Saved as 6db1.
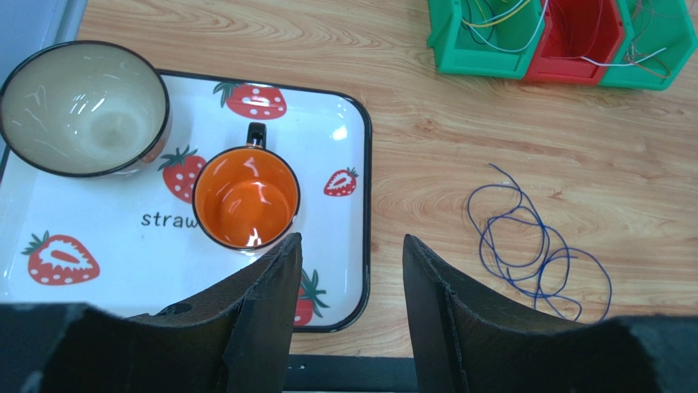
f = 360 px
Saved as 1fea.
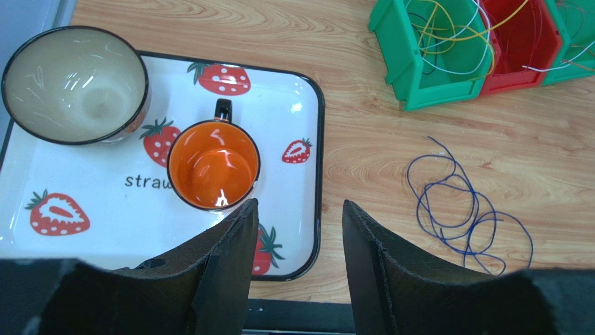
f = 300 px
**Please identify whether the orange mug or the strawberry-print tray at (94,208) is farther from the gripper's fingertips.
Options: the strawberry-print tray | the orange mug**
the strawberry-print tray

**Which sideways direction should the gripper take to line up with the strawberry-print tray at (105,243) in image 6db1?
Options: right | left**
left

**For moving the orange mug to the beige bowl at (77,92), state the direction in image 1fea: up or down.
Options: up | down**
up

